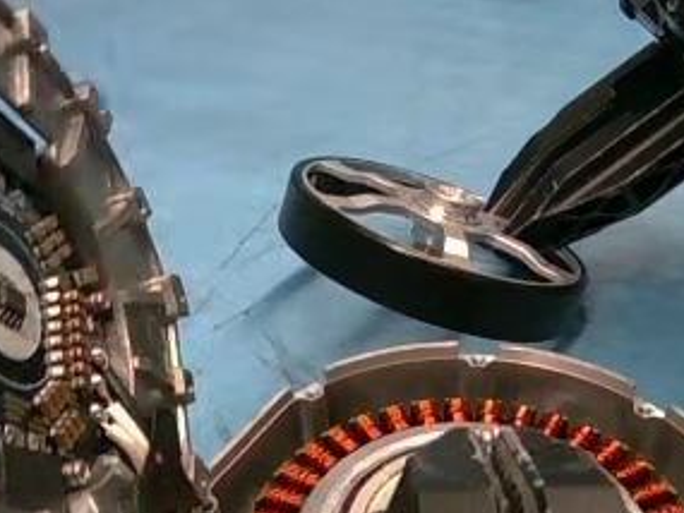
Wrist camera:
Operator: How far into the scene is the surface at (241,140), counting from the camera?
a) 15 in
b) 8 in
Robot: a) 15 in
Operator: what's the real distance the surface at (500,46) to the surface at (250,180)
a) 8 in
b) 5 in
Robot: a) 8 in
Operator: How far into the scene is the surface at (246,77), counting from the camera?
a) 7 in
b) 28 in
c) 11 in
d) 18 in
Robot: d) 18 in
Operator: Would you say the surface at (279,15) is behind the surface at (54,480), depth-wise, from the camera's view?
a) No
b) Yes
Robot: b) Yes
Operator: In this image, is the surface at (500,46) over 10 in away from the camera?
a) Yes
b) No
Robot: a) Yes
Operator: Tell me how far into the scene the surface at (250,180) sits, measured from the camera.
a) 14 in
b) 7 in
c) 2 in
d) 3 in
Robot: a) 14 in
